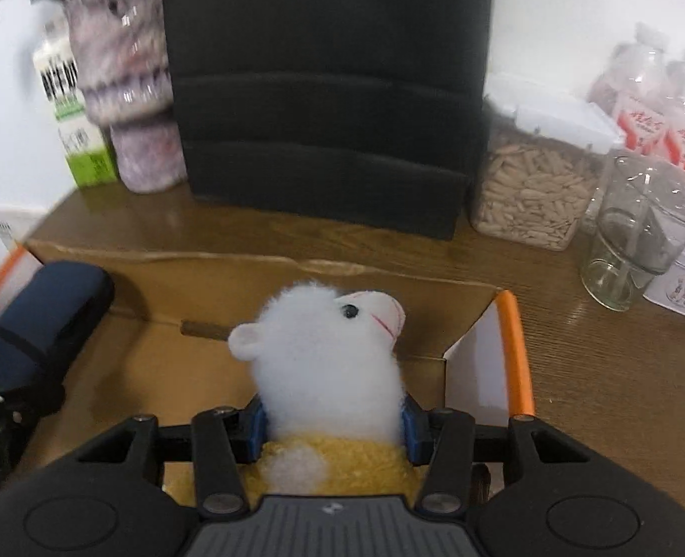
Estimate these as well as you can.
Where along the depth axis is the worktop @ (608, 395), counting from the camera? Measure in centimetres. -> 19.8cm
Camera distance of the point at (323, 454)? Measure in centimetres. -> 9.1cm
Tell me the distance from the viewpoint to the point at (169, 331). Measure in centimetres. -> 23.4cm
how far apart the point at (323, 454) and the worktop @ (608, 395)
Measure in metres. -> 0.220m
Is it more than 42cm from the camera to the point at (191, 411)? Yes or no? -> No
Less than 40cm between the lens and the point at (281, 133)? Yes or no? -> Yes
